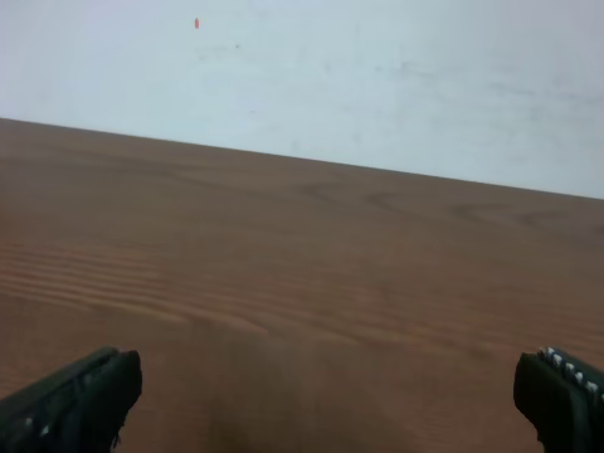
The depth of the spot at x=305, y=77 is 55.8 centimeters.
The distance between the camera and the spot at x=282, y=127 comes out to 59.8 centimeters.
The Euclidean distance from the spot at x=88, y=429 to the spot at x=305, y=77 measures 53.5 centimeters.
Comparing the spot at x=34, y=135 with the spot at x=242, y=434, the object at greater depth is the spot at x=34, y=135.
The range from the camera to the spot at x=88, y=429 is 8.4 centimeters.
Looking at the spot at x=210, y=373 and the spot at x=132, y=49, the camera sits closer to the spot at x=210, y=373.
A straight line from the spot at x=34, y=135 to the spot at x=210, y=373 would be 50.0 centimeters long.
